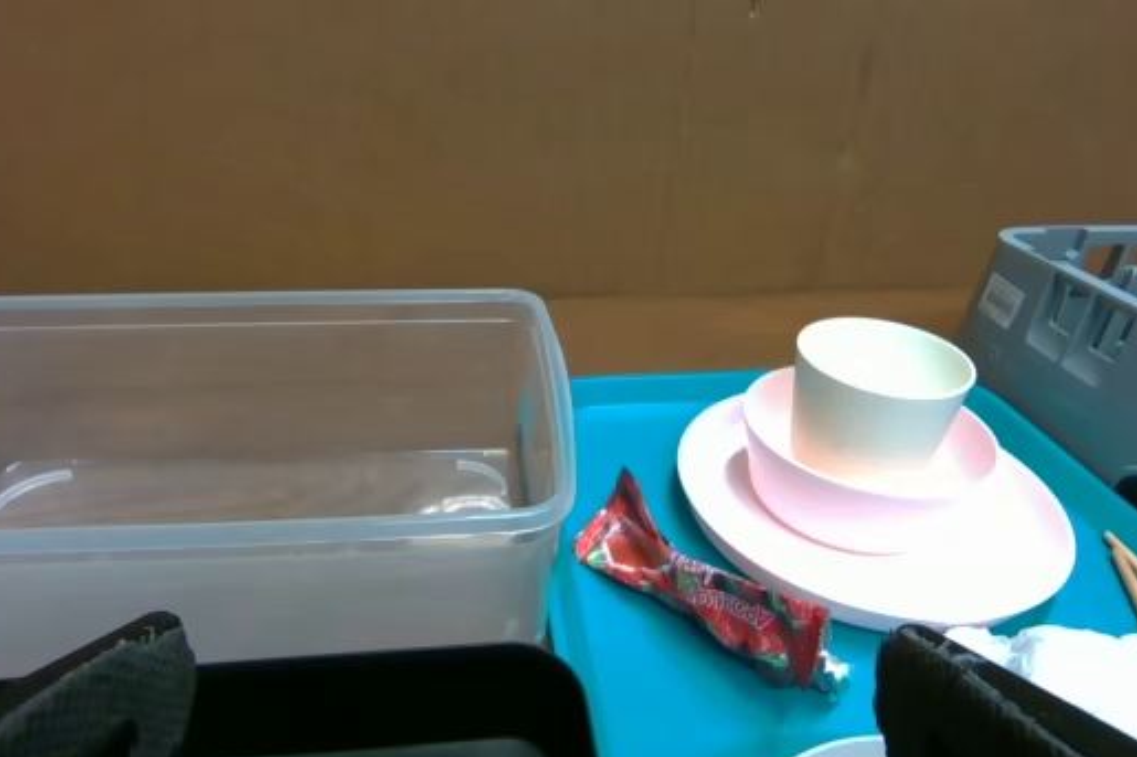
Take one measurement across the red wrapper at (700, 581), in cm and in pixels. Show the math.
True size ≈ 13.1 cm
Endpoints: (599, 512), (845, 681)
Size in pixels = √((845 - 599)² + (681 - 512)²) = 298 px
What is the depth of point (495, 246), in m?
0.594
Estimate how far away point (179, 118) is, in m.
0.524
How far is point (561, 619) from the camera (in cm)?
30.2
